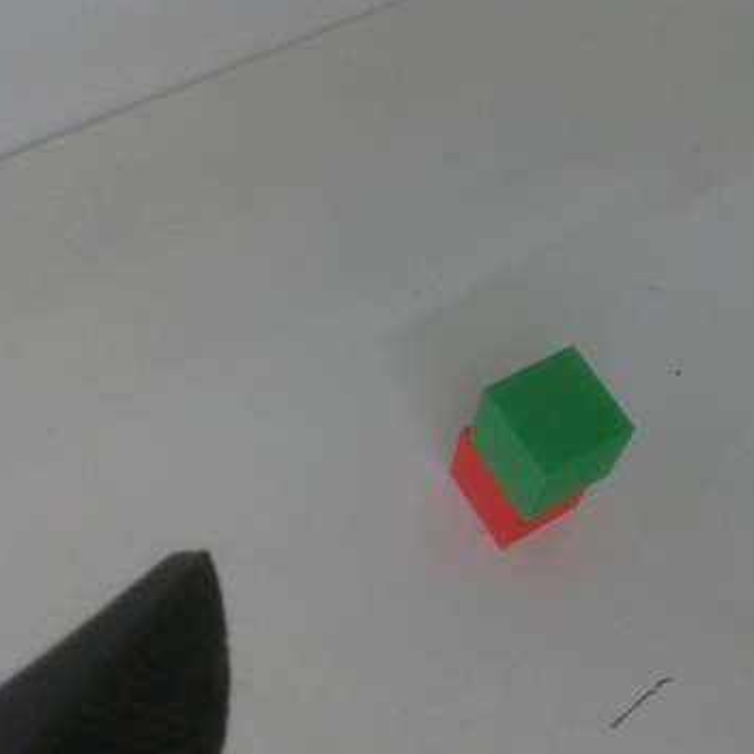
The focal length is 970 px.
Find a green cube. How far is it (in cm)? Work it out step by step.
Pixel: (553, 428)
Edges: (491, 467), (606, 392)
Size in the image = √((606 − 491)² + (467 − 392)²) = 137 px
True size ≈ 6.6 cm
Depth = focal length × true size / size in the image = 970 × 6.6 / 137 = 46.7 cm
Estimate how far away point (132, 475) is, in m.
0.495
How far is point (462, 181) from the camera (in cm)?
63.1
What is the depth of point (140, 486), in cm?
49.2
